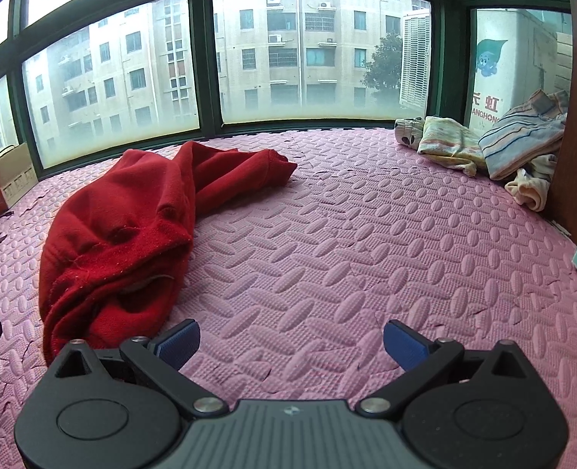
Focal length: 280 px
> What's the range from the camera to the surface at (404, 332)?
about 106 mm
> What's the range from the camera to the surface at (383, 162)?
about 437 mm
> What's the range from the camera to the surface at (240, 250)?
about 251 mm
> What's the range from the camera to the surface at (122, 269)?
about 167 mm
